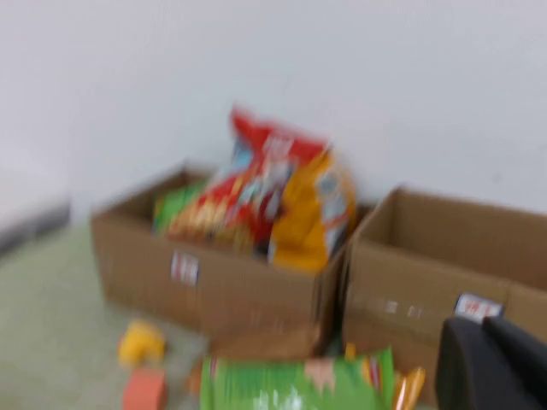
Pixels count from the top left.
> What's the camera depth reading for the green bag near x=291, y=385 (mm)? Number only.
520
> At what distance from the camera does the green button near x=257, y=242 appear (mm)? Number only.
No green button visible.
